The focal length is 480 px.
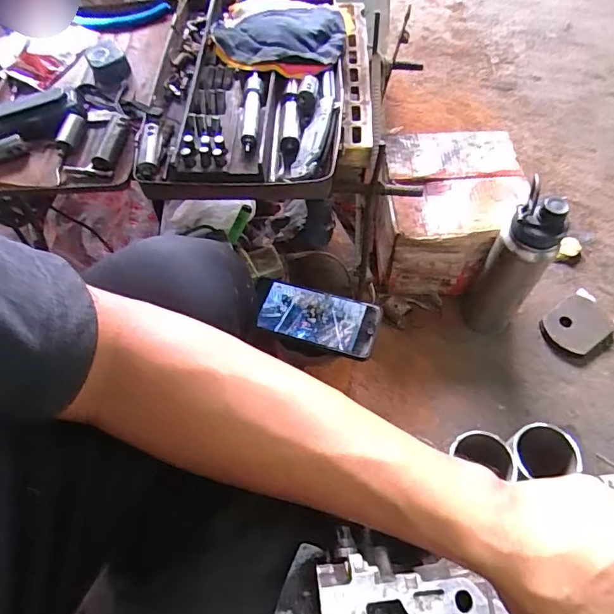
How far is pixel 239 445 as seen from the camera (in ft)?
0.859

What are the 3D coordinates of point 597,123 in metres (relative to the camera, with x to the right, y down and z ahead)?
(0.637, -0.401, 1.056)

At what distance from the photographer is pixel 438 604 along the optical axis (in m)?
0.379

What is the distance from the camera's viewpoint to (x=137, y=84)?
2.025 ft

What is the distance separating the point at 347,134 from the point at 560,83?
0.834 metres

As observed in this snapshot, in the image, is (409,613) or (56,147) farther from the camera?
(56,147)

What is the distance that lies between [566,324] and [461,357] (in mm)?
180

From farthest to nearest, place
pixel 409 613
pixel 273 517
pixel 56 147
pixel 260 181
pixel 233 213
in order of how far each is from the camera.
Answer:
1. pixel 233 213
2. pixel 273 517
3. pixel 56 147
4. pixel 260 181
5. pixel 409 613

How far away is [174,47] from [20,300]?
54.8cm

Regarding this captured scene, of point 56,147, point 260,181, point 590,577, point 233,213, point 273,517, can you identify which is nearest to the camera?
point 590,577

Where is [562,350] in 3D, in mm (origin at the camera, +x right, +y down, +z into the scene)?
(411, 70, 777)

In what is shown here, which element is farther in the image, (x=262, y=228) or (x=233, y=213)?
(x=262, y=228)

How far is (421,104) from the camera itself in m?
1.110

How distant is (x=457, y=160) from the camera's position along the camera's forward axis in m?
0.773

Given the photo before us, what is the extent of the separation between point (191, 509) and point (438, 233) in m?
0.511

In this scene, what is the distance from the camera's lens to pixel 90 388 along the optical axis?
25.6 cm

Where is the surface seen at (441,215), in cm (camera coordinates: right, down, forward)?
(20.6, -14.0, 74.0)

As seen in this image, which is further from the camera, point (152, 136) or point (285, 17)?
point (285, 17)

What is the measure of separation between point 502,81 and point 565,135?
206mm

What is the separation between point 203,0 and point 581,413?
818 mm

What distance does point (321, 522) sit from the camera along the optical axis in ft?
1.968

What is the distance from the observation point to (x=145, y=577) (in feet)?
2.013

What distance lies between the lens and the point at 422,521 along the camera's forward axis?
258mm
